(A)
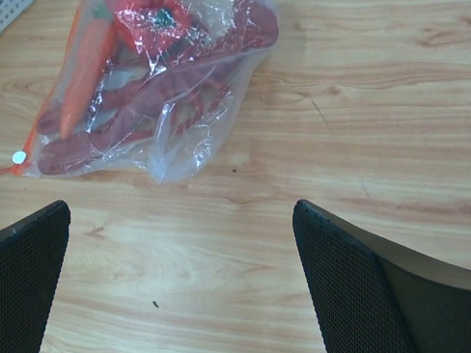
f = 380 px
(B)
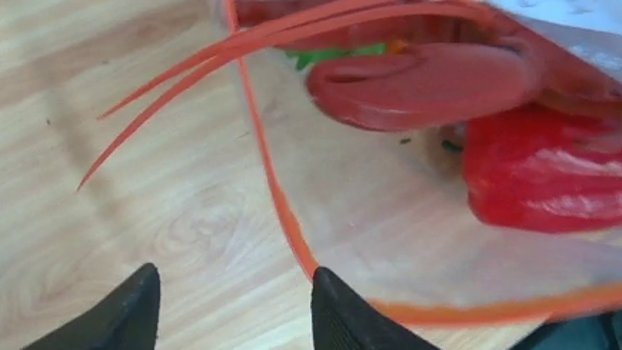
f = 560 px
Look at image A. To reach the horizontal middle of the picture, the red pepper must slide right.
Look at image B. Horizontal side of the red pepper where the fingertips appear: left
